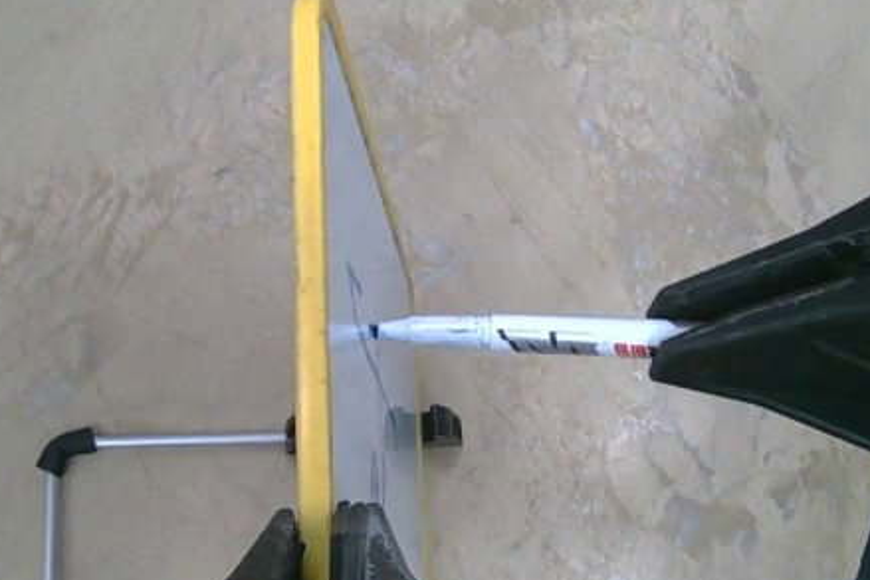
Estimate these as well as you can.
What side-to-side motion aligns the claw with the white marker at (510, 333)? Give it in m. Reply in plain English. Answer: 0.041 meters to the right or so.
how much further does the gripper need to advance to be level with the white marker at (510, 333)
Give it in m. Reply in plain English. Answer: Roughly 0.072 meters ahead of the tips.
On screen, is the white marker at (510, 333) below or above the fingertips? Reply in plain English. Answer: In the image, the white marker at (510, 333) is above the fingertips.
